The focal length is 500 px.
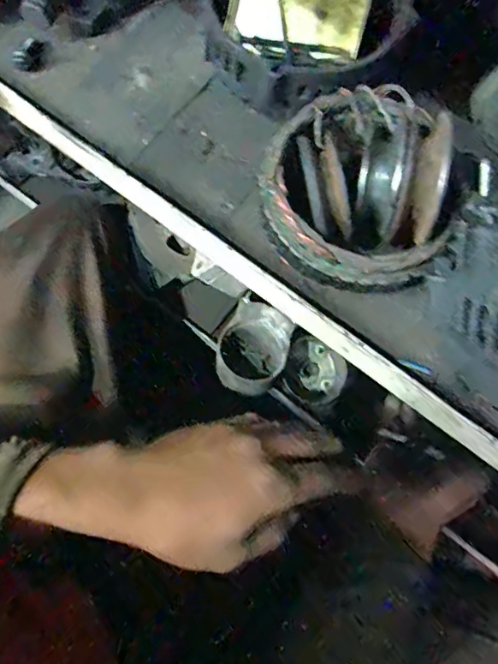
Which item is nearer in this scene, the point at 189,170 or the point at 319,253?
the point at 319,253

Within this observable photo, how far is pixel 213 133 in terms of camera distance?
38.4 centimetres

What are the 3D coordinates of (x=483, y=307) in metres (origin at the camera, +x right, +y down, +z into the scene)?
(0.113, -0.014, 0.258)

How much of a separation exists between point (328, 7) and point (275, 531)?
1.225ft

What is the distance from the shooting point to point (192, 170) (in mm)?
376

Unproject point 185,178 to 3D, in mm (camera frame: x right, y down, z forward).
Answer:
(-50, -119, 373)

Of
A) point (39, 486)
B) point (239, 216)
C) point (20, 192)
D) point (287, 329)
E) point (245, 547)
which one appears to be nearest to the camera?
point (39, 486)

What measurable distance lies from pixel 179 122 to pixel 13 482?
285mm

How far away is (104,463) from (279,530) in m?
0.128

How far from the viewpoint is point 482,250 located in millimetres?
253

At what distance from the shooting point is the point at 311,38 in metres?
0.362

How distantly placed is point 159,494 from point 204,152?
249 millimetres

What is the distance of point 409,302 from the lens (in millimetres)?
351

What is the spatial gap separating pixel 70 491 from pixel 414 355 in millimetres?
233

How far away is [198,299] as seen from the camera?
666 mm

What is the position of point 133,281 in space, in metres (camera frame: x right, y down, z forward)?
(-0.159, -0.069, 0.661)

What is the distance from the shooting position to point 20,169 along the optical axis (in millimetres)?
674

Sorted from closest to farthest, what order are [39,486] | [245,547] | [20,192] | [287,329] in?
1. [39,486]
2. [245,547]
3. [287,329]
4. [20,192]

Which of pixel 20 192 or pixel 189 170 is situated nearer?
pixel 189 170

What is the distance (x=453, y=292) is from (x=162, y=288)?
0.449 meters

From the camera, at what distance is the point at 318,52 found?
1.168ft

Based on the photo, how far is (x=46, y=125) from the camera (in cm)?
36.5
